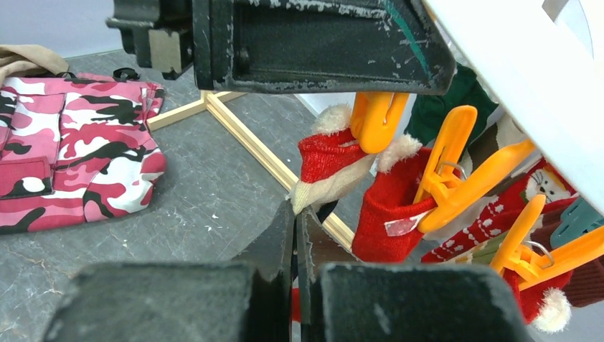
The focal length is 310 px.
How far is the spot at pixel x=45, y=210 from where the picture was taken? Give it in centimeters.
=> 45.0
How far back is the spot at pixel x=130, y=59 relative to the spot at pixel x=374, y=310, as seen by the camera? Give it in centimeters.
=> 69.1
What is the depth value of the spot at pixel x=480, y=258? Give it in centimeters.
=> 33.1
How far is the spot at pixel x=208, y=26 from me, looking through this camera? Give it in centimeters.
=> 7.4
